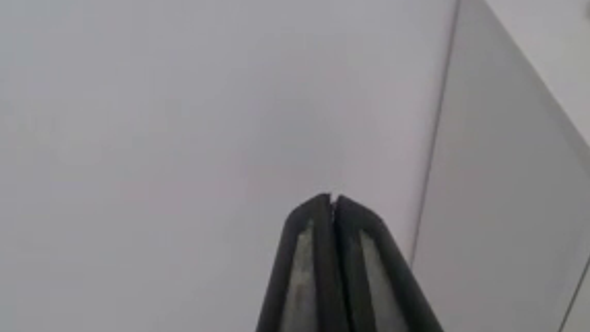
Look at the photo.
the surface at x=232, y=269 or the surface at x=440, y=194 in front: The surface at x=440, y=194
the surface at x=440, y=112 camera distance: 708 mm
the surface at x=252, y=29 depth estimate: 653 mm
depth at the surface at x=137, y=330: 864 mm
